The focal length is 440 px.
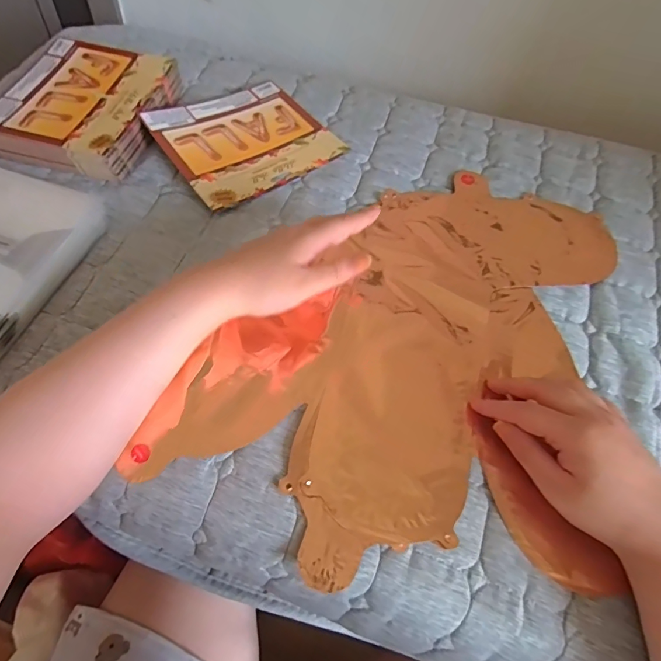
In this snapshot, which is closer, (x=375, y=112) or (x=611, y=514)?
(x=611, y=514)

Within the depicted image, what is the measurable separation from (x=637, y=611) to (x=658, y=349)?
0.241 metres

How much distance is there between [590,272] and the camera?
0.478 meters

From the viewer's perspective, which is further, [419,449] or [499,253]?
[499,253]

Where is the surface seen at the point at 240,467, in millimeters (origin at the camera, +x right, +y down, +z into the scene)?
(-72, 108, 328)

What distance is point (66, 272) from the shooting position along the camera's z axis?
0.402m

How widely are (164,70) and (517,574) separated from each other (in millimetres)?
642

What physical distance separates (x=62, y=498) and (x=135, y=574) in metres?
0.270

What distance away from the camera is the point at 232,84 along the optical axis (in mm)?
589

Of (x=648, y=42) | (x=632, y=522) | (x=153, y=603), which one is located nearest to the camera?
(x=632, y=522)

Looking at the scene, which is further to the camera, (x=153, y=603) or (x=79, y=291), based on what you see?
(x=153, y=603)

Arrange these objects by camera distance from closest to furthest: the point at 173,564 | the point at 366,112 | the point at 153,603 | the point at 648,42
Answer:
the point at 173,564
the point at 153,603
the point at 366,112
the point at 648,42

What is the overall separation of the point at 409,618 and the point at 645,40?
31.65 inches

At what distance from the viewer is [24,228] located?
41.3cm

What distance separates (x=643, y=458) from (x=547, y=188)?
0.338m

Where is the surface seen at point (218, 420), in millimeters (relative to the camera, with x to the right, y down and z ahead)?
(-94, 75, 347)

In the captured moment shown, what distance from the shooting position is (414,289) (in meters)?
0.444

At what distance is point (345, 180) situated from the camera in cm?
52.0

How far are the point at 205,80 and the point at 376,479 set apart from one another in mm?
556

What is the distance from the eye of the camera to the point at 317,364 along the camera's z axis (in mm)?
387

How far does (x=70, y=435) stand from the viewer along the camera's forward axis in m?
0.280

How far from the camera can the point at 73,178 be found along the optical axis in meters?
0.477

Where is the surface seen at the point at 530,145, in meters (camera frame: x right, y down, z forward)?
(0.242, -0.225, 0.585)
